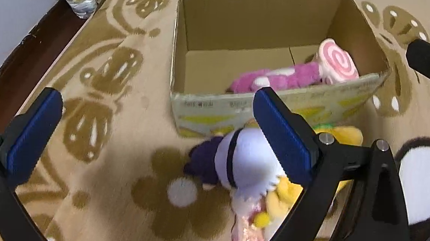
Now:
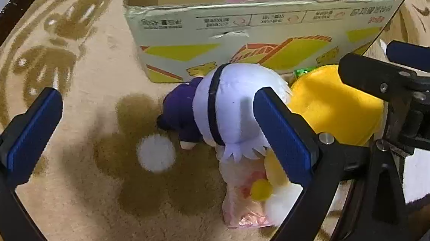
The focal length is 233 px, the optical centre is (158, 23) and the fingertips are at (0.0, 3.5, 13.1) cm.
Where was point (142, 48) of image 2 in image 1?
[179, 117]
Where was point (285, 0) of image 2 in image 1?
[290, 81]
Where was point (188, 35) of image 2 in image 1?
[215, 110]
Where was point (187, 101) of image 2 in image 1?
[210, 155]
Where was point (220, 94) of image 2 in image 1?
[236, 152]
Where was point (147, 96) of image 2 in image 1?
[177, 148]
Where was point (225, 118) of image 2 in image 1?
[239, 169]
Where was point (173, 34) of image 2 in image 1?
[205, 110]
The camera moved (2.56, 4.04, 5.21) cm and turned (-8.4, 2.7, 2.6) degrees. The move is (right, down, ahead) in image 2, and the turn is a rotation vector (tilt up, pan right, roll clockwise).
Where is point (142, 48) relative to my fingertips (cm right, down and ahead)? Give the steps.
Same point in image 1: (179, 117)
Lens distortion: too large to triangulate
Depth by eye ≈ 17.7 cm
Right of the camera = (x - centre x) × depth / focal length = (142 - 158) × 17.7 / 233 = -1.2 cm
Down from the camera = (y - centre y) × depth / focal length = (48 - 23) × 17.7 / 233 = 1.9 cm
Offset = (right, down, depth) - fingertips = (-1.2, 1.9, 17.7) - (0.0, 3.5, 13.1) = (-1.2, -1.6, 4.6) cm
Would the fingertips close on that exact spot? no
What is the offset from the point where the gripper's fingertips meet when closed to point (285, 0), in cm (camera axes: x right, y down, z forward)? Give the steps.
Same point in image 1: (290, 81)
Lens distortion: too large to triangulate
Depth by eye ≈ 13.0 cm
Right of the camera ≈ 8.0 cm
Down from the camera ≈ -1.4 cm
Offset = (right, down, depth) - fingertips = (8.0, -1.4, 13.0) - (0.0, 3.5, 13.1) = (8.0, -4.9, -0.1) cm
Would the fingertips close on that exact spot? no
